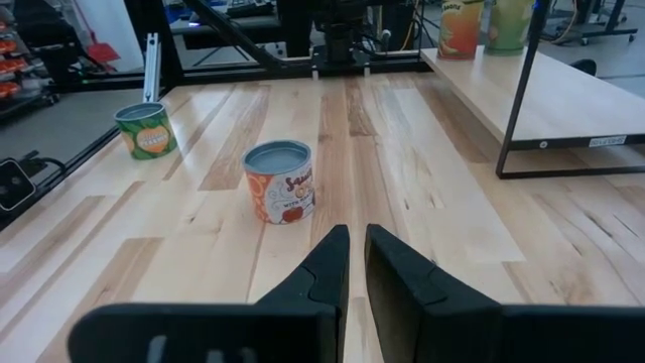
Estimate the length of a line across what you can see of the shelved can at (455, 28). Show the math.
Actual span ≈ 6.5 cm
Edges: (439, 28), (479, 30)
Apparent span = √((479 - 439)² + (30 - 28)²) = 40 px
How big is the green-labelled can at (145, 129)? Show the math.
Actual span ≈ 8.2 cm
Edges: (137, 104), (155, 157)
Apparent span = √((155 - 137)² + (157 - 104)²) = 56 px
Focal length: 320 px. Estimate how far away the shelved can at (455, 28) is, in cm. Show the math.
Depth = focal length × actual span / apparent span = 320 × 6.5 / 40 = 52.0 cm
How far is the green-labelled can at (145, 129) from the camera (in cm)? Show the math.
Depth = focal length × actual span / apparent span = 320 × 8.2 / 56 = 46.9 cm
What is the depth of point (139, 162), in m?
0.457
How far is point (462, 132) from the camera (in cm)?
45.7
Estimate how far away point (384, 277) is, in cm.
8.6
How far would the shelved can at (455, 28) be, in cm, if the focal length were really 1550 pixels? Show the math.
Depth = focal length × actual span / apparent span = 1550 × 6.5 / 40 = 251.9 cm
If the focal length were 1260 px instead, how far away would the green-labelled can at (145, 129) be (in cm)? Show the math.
Depth = focal length × actual span / apparent span = 1260 × 8.2 / 56 = 184.5 cm
